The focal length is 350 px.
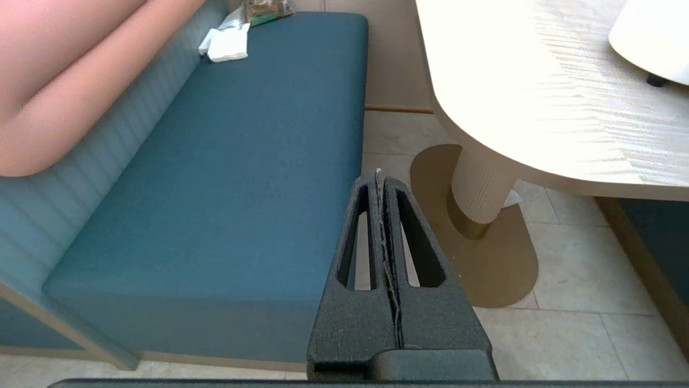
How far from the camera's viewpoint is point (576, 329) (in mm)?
1028

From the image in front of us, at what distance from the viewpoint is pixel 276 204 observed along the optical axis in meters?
0.669

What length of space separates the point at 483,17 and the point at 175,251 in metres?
0.662

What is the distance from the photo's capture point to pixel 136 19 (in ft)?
2.264

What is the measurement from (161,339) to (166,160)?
37.1 centimetres

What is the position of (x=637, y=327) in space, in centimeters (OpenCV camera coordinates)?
(87.1, 38.2, 103.2)

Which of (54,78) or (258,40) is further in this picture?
(258,40)

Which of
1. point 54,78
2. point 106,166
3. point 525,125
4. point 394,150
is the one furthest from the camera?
point 394,150

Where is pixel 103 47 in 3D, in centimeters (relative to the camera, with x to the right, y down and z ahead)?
(-43.2, -27.0, 61.9)

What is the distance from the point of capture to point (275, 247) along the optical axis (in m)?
0.603

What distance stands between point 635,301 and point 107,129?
4.965 feet

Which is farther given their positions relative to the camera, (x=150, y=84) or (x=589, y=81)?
(x=150, y=84)

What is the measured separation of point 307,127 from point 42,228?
20.75 inches

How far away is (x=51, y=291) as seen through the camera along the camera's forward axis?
0.564 m

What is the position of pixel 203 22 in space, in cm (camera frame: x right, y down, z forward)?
(-44.9, -56.0, 110.3)

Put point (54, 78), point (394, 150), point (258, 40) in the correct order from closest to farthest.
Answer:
point (54, 78) → point (258, 40) → point (394, 150)

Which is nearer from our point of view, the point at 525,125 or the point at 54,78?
the point at 525,125

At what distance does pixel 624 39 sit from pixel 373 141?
1.128m

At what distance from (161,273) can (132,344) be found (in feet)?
1.006

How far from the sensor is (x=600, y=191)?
343mm

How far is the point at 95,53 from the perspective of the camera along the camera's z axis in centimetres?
60.5

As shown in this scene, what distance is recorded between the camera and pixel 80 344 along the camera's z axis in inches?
27.78

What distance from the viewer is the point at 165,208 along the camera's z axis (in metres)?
0.661
